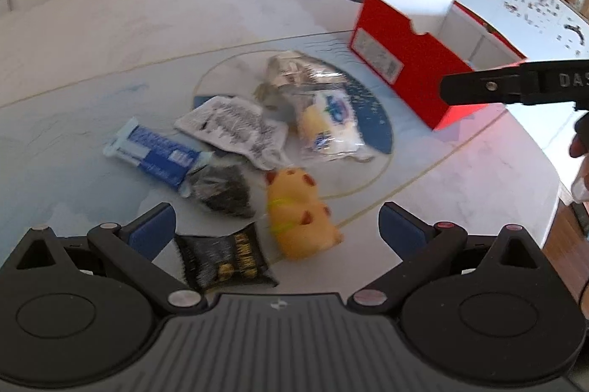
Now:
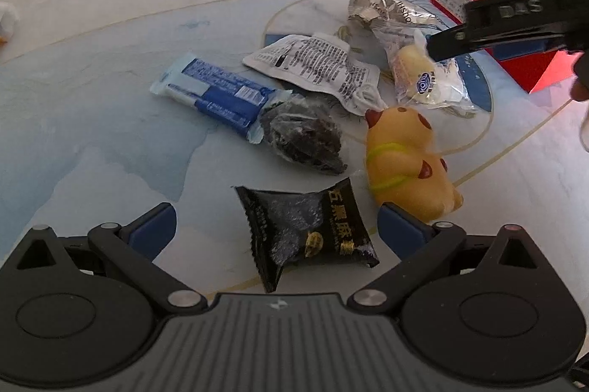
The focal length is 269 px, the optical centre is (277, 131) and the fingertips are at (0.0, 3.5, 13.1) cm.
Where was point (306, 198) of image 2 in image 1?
[219, 240]
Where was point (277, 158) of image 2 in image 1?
[200, 209]
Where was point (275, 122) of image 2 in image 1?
[198, 184]
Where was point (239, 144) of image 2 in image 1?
[173, 198]
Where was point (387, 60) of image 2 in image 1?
[295, 117]
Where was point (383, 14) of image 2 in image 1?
[291, 79]
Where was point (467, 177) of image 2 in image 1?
[356, 216]
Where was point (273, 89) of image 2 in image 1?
[198, 151]
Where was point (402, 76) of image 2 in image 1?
[304, 134]
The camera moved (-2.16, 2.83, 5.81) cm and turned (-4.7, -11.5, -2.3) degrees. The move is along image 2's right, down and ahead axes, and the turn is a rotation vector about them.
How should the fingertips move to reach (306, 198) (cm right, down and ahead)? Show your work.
Same point in image 1: (219, 240)
Lens distortion: too large to triangulate
Depth by eye ≈ 12.6 cm
Right of the camera ≈ 1.4 cm
Down from the camera ≈ 3.3 cm
From the fingertips = (right, down, depth) − fingertips = (1.4, 3.3, 12.6) − (0.0, 3.5, 13.1) = (1.4, -0.2, -0.5) cm
Between the fingers? yes
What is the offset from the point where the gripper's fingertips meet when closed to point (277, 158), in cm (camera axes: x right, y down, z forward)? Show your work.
Same point in image 1: (200, 209)
Lens distortion: too large to triangulate
Depth by eye ≈ 17.4 cm
Right of the camera = (x − centre x) × depth ÷ focal length = (277 − 277) × 17.4 ÷ 269 = 0.0 cm
Down from the camera = (y − centre y) × depth ÷ focal length = (158 − 131) × 17.4 ÷ 269 = 1.7 cm
From the fingertips = (right, down, depth) − fingertips = (0.0, 1.7, 17.4) − (0.0, 3.5, 13.1) = (0.0, -1.8, 4.3) cm
Between the fingers? no
